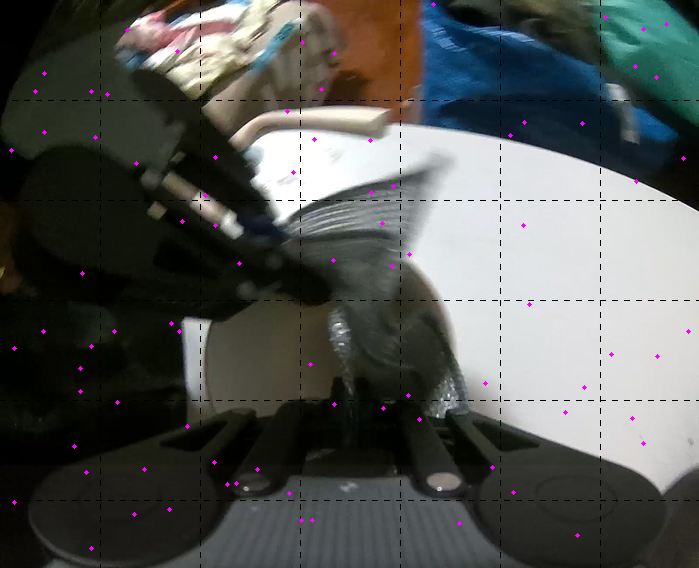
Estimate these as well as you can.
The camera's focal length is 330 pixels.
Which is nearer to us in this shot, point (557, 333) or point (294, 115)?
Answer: Point (557, 333)
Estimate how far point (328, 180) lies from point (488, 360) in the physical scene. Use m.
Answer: Approx. 0.168 metres
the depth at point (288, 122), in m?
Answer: Approx. 0.251 metres
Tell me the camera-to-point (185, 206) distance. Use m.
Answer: Approx. 0.097 metres
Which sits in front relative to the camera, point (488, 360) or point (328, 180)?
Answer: Point (488, 360)
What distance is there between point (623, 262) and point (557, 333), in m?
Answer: Approx. 0.089 metres
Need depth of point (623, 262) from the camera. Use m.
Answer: Approx. 0.181 metres
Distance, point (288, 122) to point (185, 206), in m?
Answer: Approx. 0.201 metres
